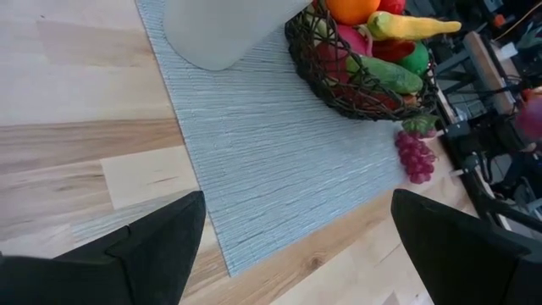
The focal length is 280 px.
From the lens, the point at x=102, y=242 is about 7 centimeters away.
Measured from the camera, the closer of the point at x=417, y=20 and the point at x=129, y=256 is the point at x=129, y=256.
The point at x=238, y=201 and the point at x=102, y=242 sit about 22 centimeters from each other.
